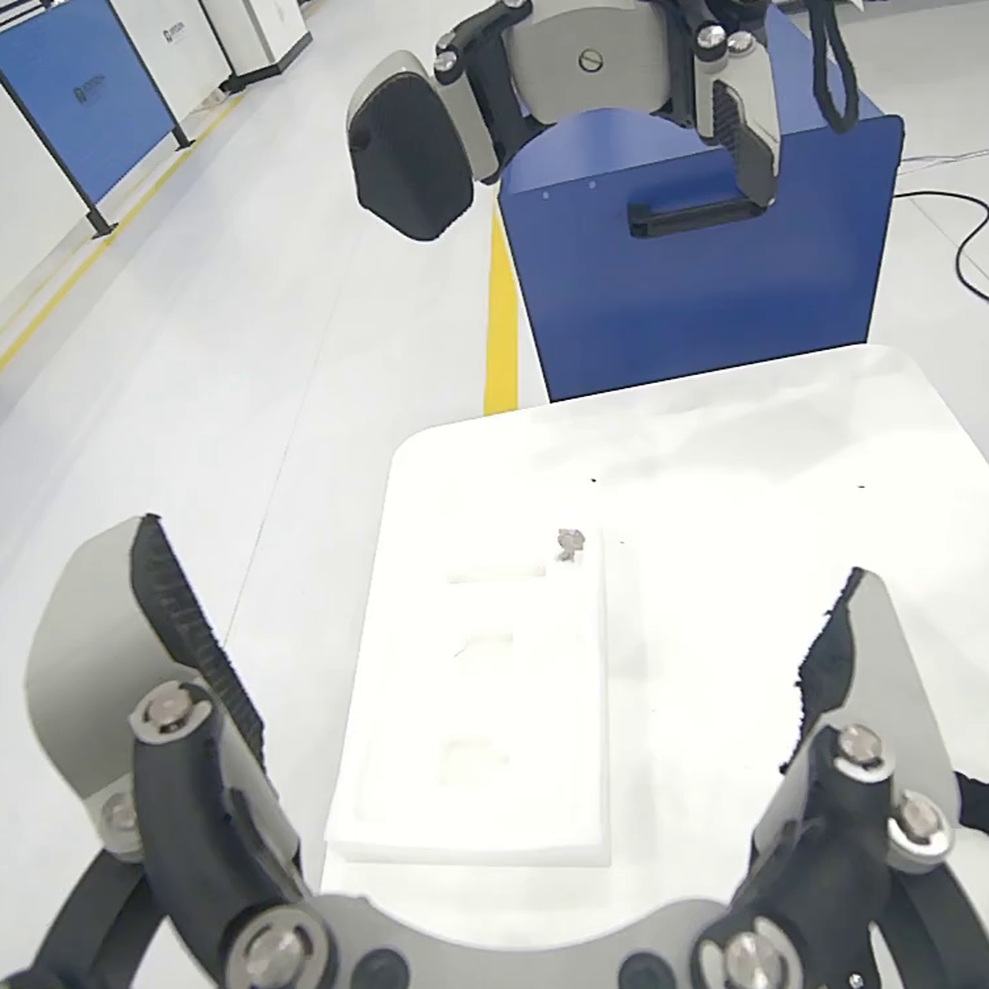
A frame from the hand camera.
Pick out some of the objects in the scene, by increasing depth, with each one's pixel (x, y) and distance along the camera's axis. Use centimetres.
1. small grey metal part: [919, 833], 7.5 cm
2. small grey metal part: [168, 713], 8.0 cm

